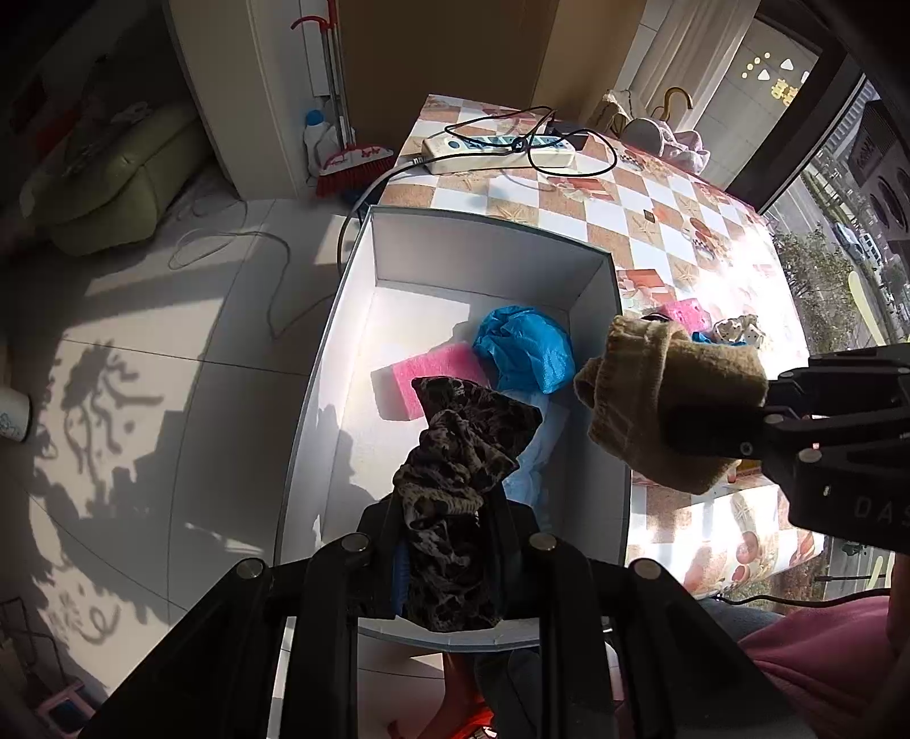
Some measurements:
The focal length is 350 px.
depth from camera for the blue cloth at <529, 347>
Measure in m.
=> Approx. 0.252 m.
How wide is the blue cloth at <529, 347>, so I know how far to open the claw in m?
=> Approx. 0.061 m.
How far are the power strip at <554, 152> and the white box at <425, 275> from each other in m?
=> Approx. 0.300 m.
